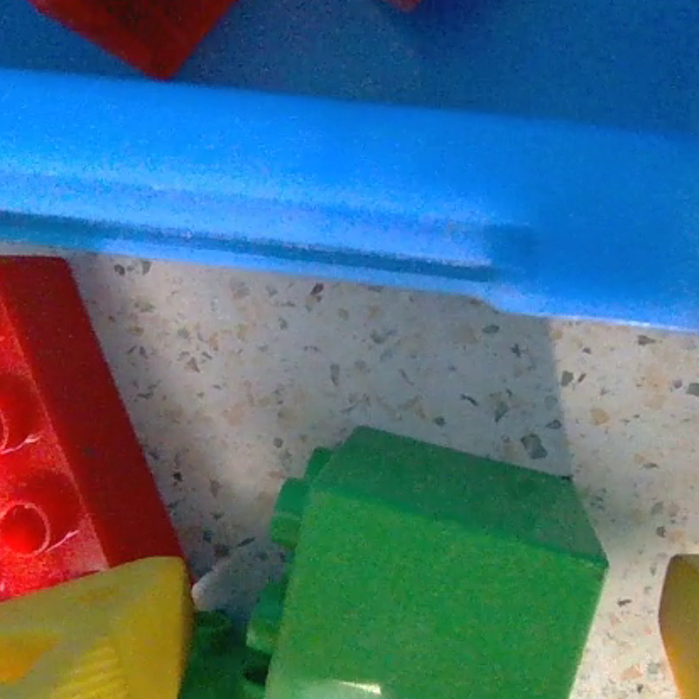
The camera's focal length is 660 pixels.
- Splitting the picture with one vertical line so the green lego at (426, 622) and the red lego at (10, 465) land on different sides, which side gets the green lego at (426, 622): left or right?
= right
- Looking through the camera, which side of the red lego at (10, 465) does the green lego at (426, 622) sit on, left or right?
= right
